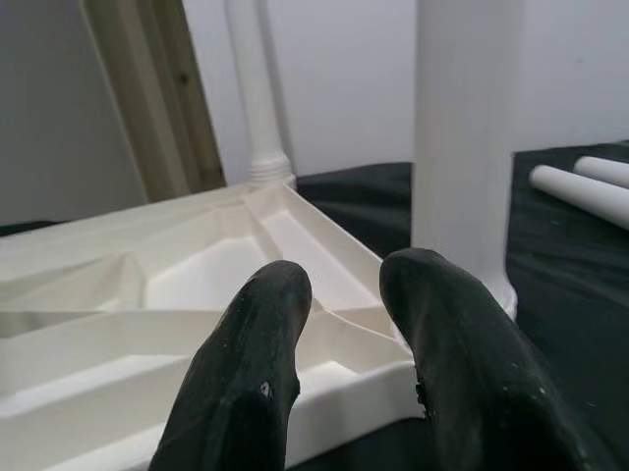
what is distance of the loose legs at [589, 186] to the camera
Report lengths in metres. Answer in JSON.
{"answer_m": 0.355}

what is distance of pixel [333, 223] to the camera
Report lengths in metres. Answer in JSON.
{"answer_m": 0.314}

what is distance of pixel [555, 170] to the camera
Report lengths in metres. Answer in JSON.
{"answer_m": 0.405}

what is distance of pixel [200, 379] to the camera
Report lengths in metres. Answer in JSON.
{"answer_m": 0.062}

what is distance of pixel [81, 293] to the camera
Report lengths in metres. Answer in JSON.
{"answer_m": 0.296}

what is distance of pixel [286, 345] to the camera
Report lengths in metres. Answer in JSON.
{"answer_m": 0.070}

